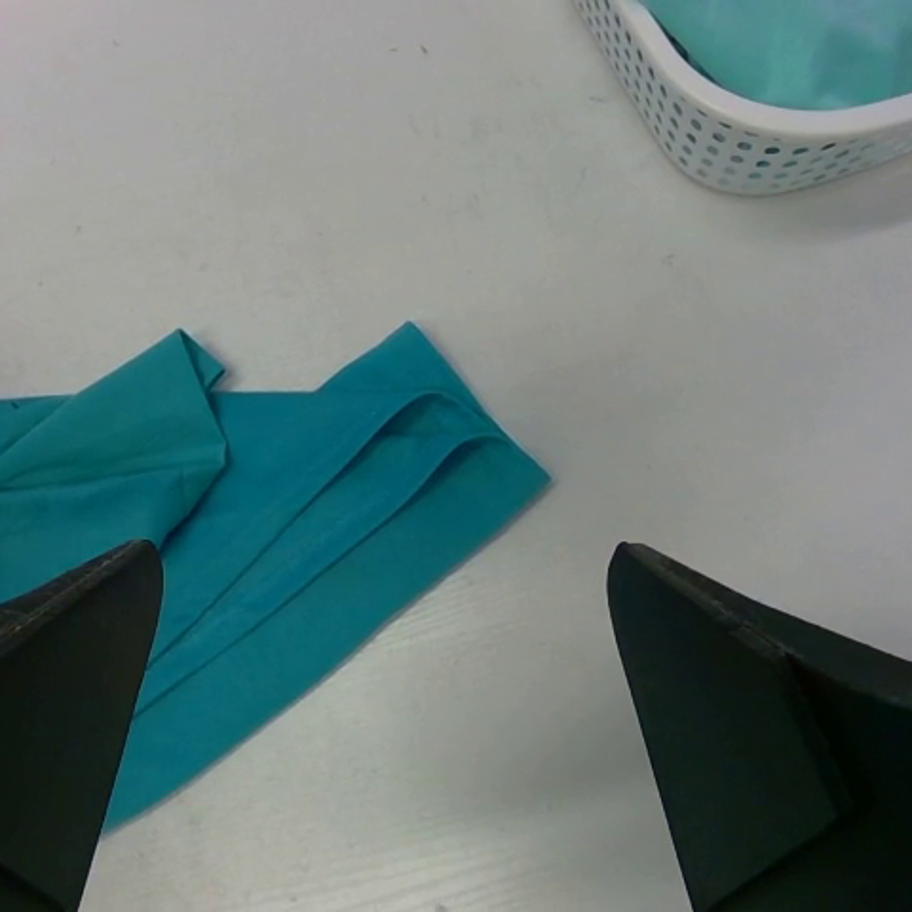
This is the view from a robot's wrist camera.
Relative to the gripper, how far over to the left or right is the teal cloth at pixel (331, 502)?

Looks like 0.022 meters to the left.

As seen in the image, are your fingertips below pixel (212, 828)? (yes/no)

No.

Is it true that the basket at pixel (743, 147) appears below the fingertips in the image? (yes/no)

No.

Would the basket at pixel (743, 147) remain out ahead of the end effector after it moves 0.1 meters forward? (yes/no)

Yes

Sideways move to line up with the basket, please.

0.163 meters to the right, more or less.

